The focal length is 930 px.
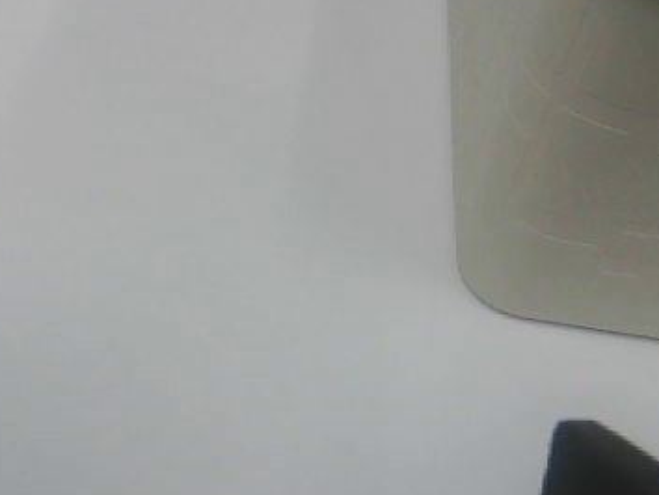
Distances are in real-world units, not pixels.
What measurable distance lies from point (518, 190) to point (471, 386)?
0.296ft

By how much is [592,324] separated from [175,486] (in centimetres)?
20.6

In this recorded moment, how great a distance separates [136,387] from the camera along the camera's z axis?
0.388 metres

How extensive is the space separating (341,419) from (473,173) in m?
0.128

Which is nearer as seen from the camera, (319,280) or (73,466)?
(73,466)

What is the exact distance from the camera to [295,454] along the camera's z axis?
0.381 m

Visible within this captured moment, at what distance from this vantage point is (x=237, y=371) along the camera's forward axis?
401mm

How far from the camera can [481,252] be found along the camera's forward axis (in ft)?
1.408

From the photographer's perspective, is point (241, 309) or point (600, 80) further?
point (241, 309)

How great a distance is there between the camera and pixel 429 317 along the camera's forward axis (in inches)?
17.23

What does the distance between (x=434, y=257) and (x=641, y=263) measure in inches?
3.84

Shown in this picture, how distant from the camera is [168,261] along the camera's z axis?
43.4 centimetres

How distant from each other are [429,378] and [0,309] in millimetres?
191

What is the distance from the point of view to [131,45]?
0.528 metres

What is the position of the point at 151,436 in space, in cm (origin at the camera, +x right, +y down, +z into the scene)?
(-7.2, 7.7, 37.5)

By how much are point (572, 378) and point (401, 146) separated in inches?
6.11

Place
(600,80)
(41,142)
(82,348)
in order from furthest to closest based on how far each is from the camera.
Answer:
(41,142) → (82,348) → (600,80)

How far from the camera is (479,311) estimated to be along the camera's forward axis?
445mm

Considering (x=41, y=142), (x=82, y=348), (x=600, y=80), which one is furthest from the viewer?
(x=41, y=142)

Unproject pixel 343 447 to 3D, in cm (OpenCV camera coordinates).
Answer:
(0.6, 8.3, 38.7)

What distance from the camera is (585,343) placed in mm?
443

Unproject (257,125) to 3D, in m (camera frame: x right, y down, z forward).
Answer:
(-0.039, -0.066, 0.502)

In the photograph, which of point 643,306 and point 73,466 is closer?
point 73,466
